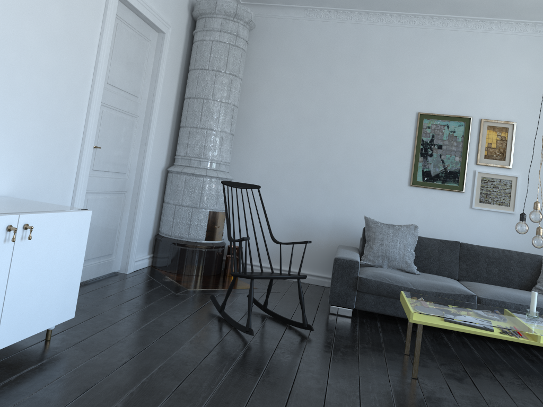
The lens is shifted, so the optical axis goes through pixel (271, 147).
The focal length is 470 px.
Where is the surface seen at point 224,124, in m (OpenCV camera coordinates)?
(-0.51, -0.25, 4.98)

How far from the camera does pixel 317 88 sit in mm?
5366

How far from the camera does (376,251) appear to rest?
14.4 ft

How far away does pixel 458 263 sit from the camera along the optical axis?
454 centimetres

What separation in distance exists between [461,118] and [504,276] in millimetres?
1672

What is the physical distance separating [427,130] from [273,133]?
5.60 feet

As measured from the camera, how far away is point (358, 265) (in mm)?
3977

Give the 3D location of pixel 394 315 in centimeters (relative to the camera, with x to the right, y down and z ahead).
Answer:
(103, 139, 388)

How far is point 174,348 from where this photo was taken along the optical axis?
8.94ft

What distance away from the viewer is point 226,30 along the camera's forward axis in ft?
16.3

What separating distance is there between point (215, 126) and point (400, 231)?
2.14 m

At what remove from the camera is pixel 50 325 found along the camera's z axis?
245cm

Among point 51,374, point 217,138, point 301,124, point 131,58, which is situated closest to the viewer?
point 51,374

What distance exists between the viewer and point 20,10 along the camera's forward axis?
2727 mm

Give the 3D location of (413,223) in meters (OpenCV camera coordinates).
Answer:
(1.53, 0.81, 5.03)

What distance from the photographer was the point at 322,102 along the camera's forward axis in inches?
210

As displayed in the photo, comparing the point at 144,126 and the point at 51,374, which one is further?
the point at 144,126

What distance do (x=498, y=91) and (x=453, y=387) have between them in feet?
11.0

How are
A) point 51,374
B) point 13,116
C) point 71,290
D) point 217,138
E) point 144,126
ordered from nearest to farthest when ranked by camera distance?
point 51,374
point 71,290
point 13,116
point 144,126
point 217,138

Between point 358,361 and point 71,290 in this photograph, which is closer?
point 71,290

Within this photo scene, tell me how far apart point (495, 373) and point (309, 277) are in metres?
2.34

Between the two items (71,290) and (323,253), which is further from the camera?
(323,253)

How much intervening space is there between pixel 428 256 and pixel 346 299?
43.4 inches
